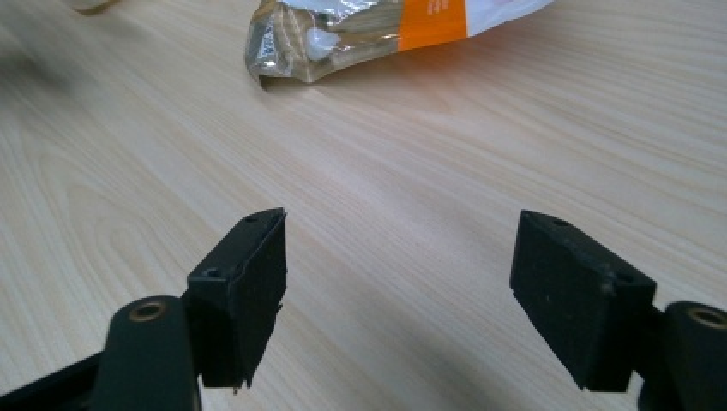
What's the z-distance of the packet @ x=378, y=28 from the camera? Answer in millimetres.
about 209 millimeters

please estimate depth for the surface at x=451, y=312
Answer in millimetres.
about 145 millimeters

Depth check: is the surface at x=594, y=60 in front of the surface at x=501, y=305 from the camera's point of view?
no

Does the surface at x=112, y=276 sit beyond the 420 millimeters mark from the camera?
no

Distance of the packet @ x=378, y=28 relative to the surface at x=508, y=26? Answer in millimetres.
about 86 millimeters

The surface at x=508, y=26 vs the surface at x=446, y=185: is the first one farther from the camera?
yes

